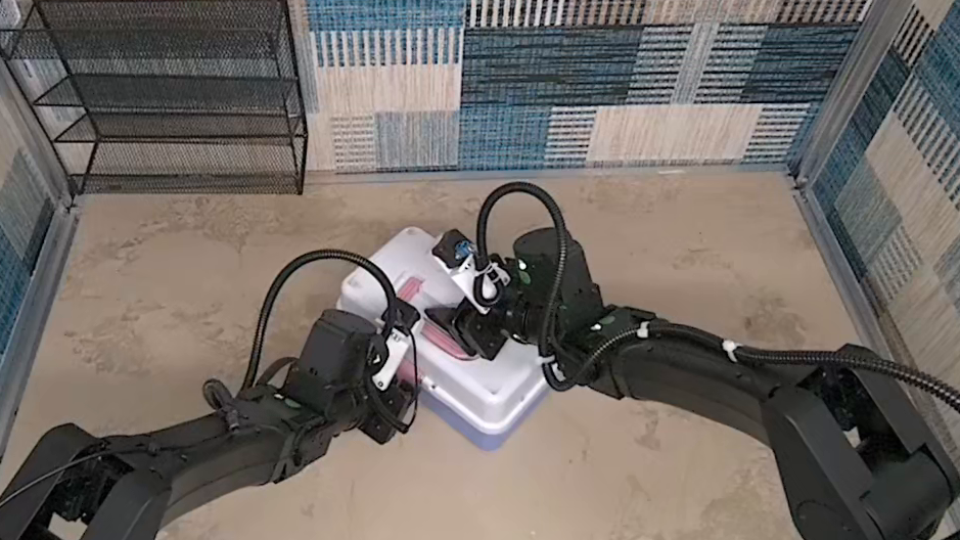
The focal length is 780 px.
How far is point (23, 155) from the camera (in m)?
1.168
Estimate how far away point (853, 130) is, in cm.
115.1
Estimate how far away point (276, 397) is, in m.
0.698
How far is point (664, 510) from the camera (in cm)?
89.9
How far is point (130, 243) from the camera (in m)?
1.157
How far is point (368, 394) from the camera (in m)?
0.802
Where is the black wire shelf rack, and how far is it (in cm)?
(147, 79), 112.9 cm
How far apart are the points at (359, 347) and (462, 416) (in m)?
0.206
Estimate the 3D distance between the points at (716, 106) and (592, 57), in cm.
22.7
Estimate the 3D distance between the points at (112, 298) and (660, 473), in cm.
76.9
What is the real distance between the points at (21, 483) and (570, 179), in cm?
96.1
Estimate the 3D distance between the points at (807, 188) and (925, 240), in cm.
28.0
